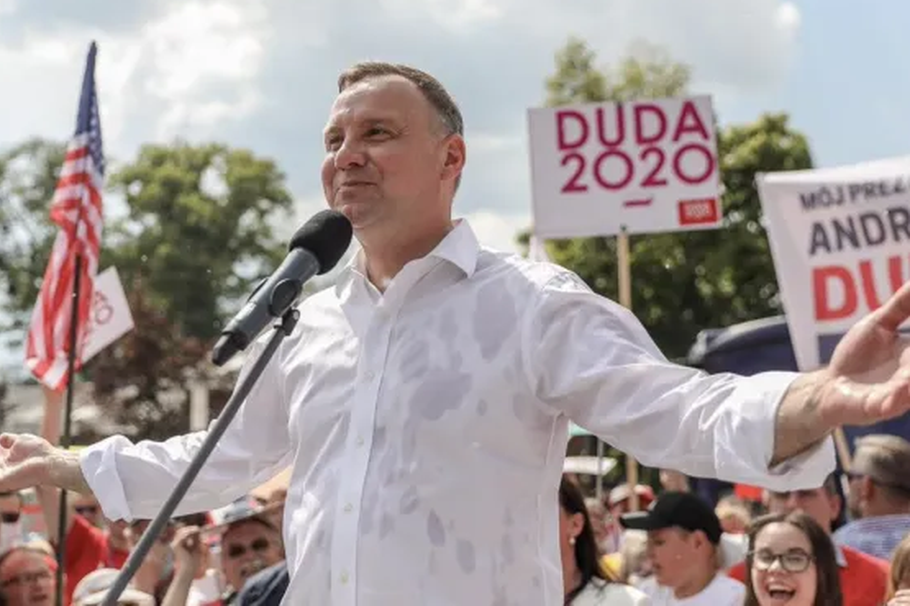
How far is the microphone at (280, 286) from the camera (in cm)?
254.7
